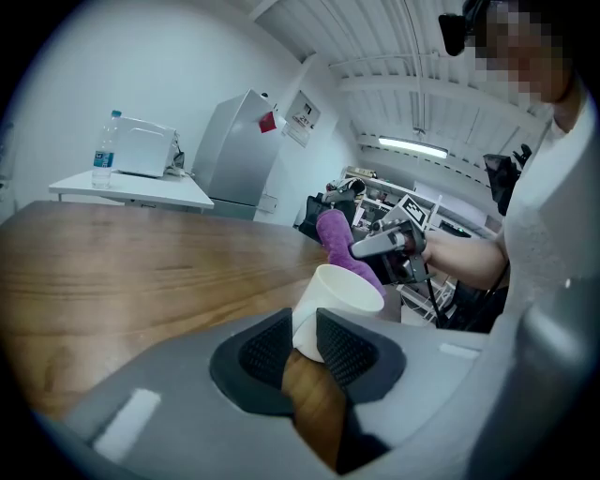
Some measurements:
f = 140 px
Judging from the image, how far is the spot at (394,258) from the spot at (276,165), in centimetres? approximately 181.4 cm
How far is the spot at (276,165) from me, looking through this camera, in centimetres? approximately 167.8 cm
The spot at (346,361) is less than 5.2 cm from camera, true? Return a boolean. false
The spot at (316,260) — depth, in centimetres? approximately 46.0 cm
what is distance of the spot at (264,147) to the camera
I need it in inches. approximately 42.6 in
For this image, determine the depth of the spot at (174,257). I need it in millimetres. approximately 195 mm
